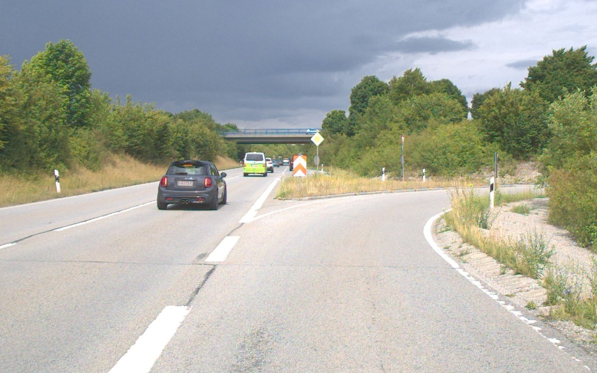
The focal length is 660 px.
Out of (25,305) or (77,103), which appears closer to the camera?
(25,305)

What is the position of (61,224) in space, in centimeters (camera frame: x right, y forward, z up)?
(-528, 1502, -79)

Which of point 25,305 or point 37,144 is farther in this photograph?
point 37,144

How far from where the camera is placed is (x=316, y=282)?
820 centimetres

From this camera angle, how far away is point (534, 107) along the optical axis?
48672 mm

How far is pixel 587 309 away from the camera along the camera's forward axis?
6.40 meters

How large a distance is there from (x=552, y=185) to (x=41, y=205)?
15.1 meters

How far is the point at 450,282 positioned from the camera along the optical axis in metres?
8.15

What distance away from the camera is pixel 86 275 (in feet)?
28.4

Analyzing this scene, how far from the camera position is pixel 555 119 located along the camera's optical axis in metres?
21.6

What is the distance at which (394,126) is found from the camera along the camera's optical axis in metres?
59.7

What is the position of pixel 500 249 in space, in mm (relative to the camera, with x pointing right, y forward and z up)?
(3074, 9970, -907)

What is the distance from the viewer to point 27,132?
114 ft

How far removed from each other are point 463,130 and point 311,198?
2886 centimetres

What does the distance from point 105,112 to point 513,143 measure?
105 ft

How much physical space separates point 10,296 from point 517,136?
45.0 meters

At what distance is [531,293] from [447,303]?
3.80 ft

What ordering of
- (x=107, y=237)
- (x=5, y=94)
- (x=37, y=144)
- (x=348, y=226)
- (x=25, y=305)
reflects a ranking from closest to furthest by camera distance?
(x=25, y=305), (x=107, y=237), (x=348, y=226), (x=5, y=94), (x=37, y=144)

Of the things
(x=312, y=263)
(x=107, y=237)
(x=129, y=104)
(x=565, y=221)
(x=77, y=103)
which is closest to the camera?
(x=312, y=263)

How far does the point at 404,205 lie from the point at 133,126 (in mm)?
40980

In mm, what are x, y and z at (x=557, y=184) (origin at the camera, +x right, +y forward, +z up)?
(7040, 17690, 39)

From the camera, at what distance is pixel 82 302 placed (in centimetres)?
705

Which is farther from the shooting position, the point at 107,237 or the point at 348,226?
the point at 348,226
